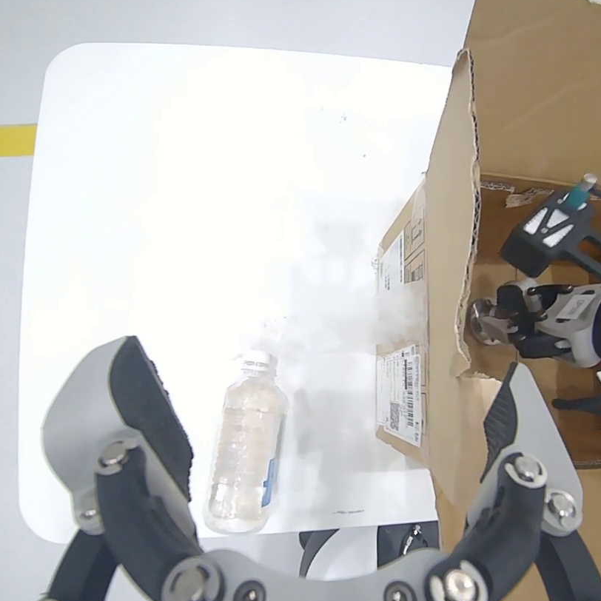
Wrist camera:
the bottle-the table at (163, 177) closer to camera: the bottle
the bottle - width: 0.066 meters
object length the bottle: 0.185 meters
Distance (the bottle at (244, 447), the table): 0.328 meters
